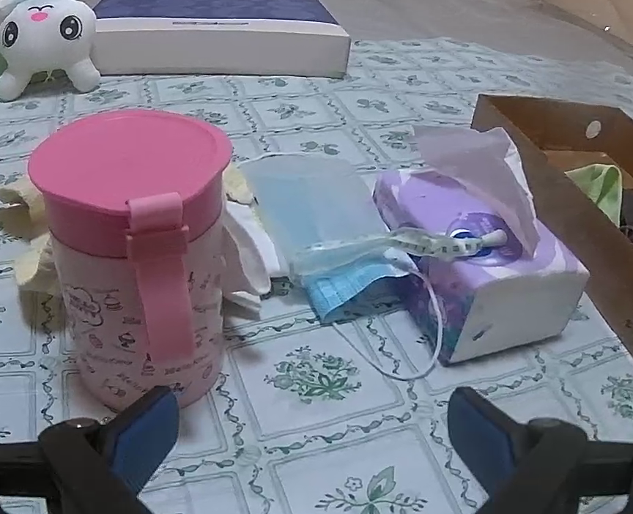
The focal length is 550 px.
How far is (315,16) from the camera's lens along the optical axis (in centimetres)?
73.6

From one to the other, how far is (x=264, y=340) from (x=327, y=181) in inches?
7.08

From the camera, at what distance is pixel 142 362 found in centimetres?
25.6

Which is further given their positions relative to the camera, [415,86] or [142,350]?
[415,86]

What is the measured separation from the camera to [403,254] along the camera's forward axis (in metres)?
0.350

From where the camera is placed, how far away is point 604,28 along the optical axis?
149.6 centimetres

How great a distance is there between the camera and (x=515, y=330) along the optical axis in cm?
33.0

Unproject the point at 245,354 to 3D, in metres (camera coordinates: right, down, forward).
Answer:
(-0.043, 0.058, 0.322)

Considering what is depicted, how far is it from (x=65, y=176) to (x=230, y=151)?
0.245 feet

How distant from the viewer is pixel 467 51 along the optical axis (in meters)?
0.886

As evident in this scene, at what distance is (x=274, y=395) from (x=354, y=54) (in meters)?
0.626

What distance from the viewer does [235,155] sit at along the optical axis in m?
0.507

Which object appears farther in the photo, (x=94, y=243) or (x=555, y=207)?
(x=555, y=207)

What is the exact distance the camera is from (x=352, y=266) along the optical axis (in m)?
0.352

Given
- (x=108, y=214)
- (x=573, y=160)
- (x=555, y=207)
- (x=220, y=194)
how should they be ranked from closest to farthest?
1. (x=108, y=214)
2. (x=220, y=194)
3. (x=555, y=207)
4. (x=573, y=160)

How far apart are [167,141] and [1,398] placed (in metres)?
0.174

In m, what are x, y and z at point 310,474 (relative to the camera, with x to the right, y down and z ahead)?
(-0.003, 0.110, 0.261)

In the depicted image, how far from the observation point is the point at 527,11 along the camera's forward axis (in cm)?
140.8

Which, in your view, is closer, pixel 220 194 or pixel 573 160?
pixel 220 194

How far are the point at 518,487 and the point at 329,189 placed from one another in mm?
384

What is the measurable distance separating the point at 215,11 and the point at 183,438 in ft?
2.055

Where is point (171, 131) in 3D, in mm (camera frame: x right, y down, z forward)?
(-70, -60, 252)

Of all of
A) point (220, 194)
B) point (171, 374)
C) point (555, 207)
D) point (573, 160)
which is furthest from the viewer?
point (573, 160)
